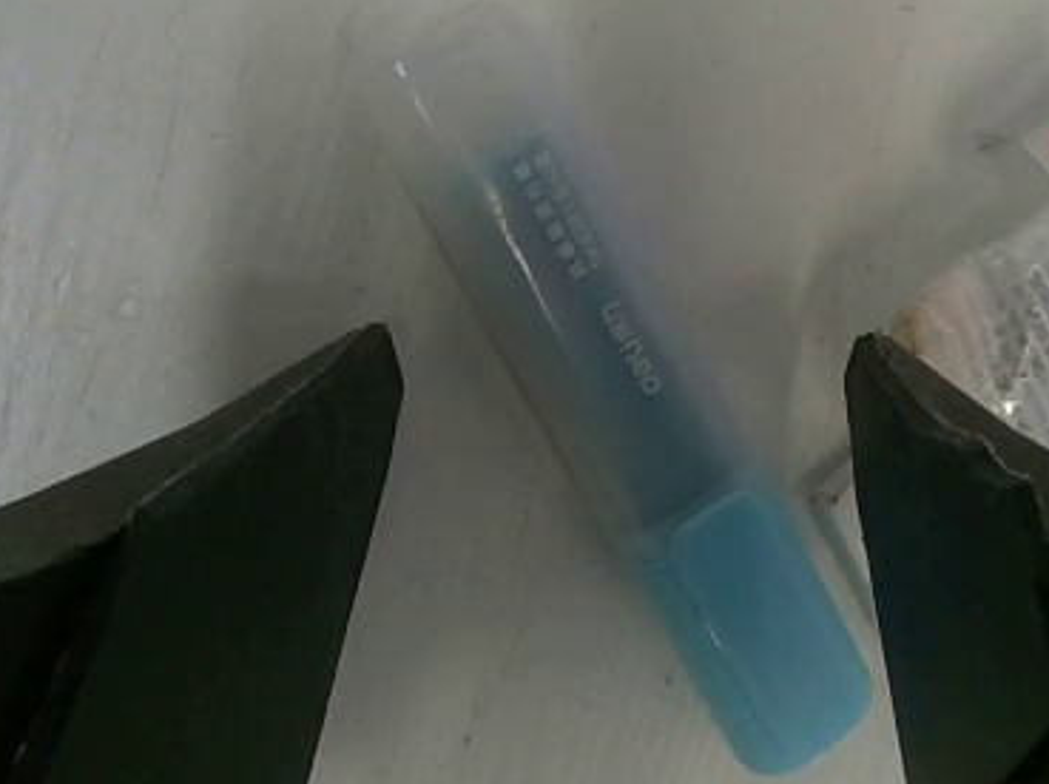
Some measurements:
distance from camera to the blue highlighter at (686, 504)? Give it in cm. I'd estimate 15.2 centimeters.
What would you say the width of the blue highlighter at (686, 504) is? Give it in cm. Roughly 2.3 centimeters.
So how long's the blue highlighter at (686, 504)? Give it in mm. Around 116 millimeters long.
